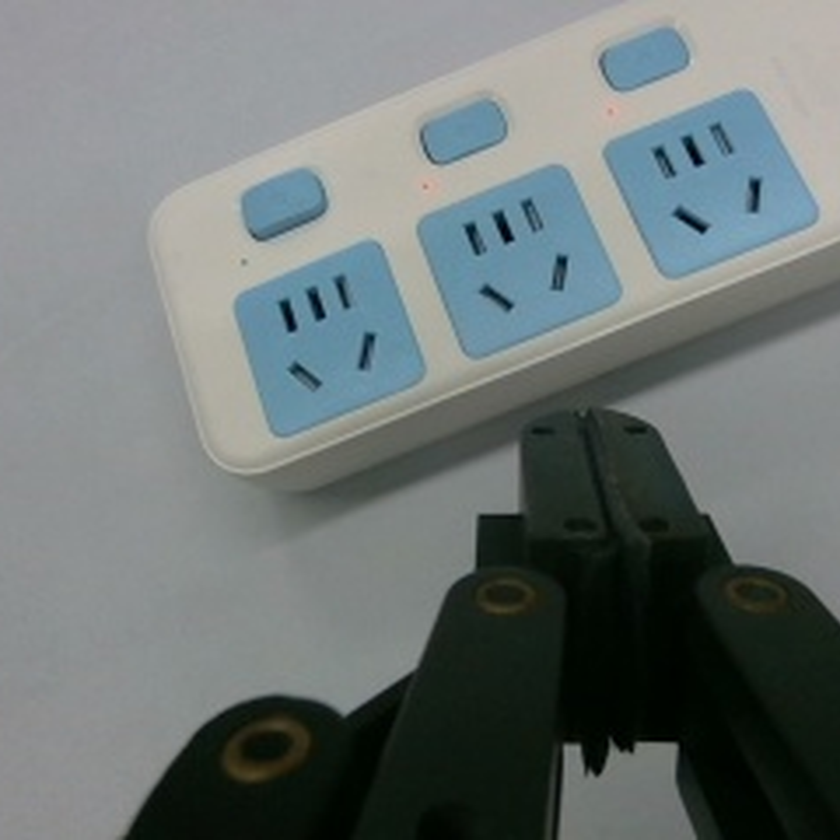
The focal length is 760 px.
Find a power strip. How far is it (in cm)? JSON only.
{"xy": [687, 159], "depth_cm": 15.6}
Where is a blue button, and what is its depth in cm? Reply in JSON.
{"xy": [652, 57], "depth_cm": 16.2}
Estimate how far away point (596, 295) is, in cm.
15.1
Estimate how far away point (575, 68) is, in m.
0.164
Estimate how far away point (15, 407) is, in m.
0.195
